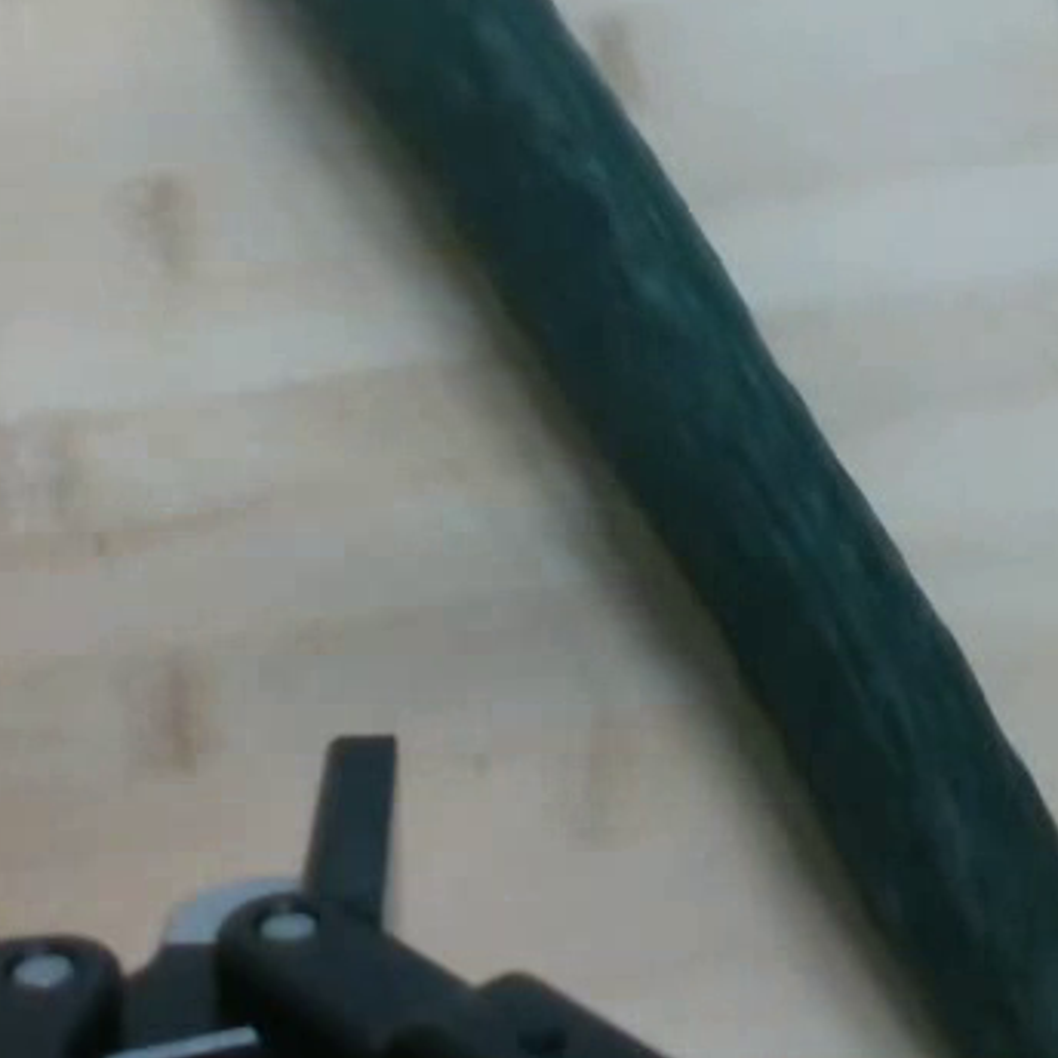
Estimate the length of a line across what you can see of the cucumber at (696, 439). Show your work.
True size ≈ 3.4 cm
Edge pixels: (626, 483), (788, 382)
Apparent size = √((788 - 626)² + (483 - 382)²) = 191 px
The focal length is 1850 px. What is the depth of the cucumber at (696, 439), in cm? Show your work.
Depth = focal length · true size / apparent size = 1850 · 3.4 / 191 = 32.9 cm
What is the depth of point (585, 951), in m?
0.33
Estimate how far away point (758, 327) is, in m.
0.36
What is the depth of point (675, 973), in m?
0.33
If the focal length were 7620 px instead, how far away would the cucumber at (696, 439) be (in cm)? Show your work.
Depth = focal length · true size / apparent size = 7620 · 3.4 / 191 = 135.6 cm
